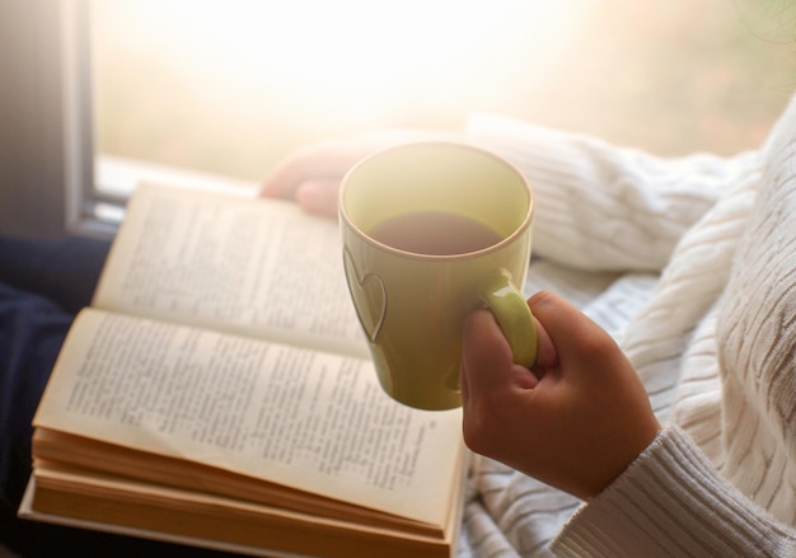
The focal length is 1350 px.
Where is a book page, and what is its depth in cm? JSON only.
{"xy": [252, 412], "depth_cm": 68.5}
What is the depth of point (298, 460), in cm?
66.2
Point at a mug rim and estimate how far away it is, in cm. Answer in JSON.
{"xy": [434, 257], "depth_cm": 54.5}
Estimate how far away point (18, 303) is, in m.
0.776
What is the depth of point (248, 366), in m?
0.704
